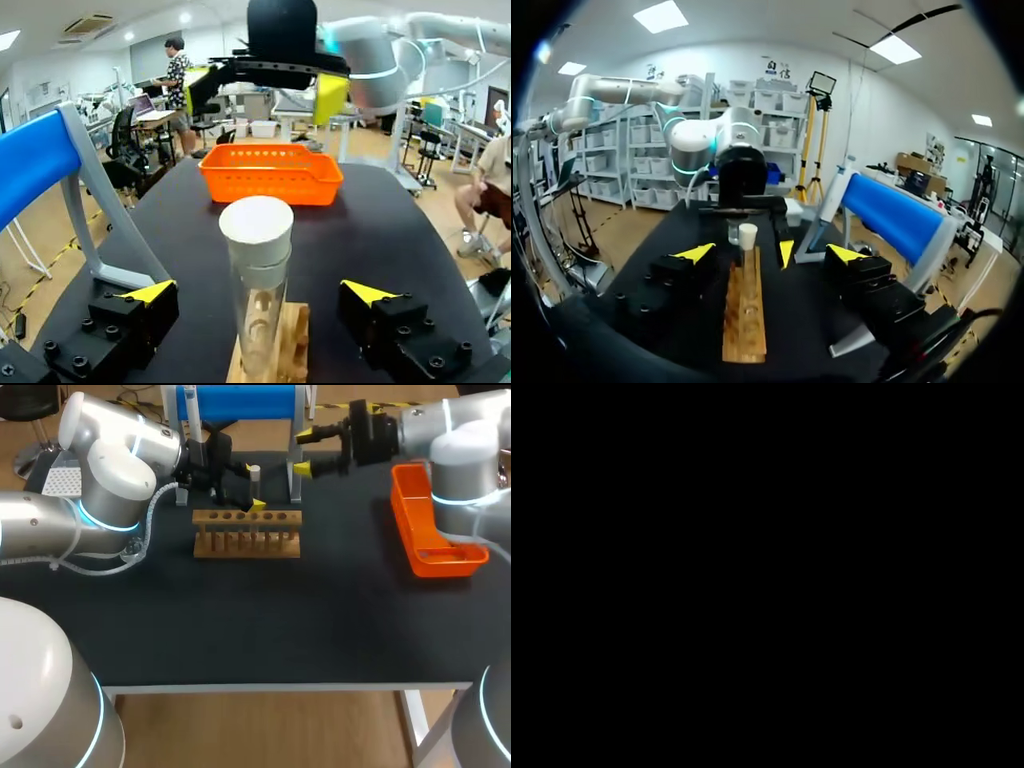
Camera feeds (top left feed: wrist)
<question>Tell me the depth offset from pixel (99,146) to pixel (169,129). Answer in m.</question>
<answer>My estimate is -1.86 meters.</answer>
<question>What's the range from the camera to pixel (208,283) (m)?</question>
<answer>The camera is 0.30 meters from pixel (208,283).</answer>
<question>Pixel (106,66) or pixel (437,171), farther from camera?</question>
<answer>Probably pixel (106,66).</answer>
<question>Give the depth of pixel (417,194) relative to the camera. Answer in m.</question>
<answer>The camera is 1.91 meters from pixel (417,194).</answer>
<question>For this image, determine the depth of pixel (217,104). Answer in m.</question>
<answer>Roughly 2.56 meters.</answer>
